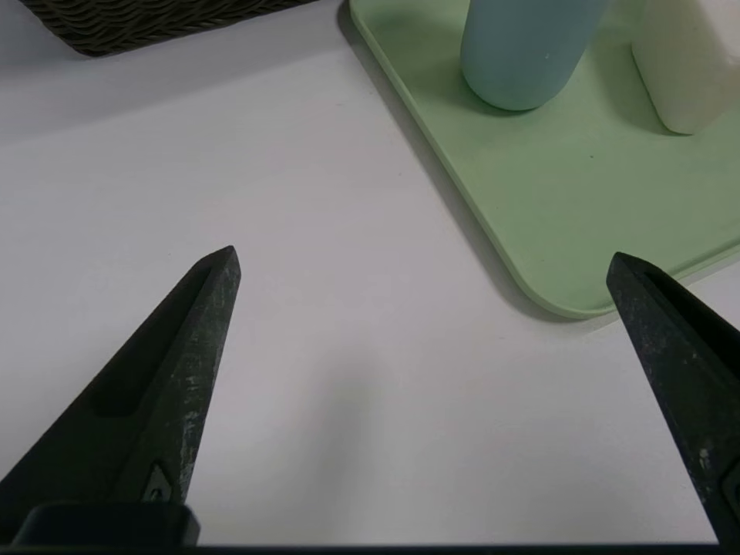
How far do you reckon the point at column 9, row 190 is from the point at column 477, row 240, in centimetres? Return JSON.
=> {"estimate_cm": 24.6}
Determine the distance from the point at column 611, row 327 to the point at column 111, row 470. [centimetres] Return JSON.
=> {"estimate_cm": 23.2}
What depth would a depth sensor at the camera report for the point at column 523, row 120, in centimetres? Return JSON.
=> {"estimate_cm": 29.4}
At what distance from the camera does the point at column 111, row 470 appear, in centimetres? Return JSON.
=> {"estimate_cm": 6.5}
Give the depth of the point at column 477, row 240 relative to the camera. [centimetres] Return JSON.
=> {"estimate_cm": 25.9}
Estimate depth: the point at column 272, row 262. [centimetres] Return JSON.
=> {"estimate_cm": 24.9}
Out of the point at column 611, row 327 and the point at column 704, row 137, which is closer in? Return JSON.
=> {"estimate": "point at column 611, row 327"}
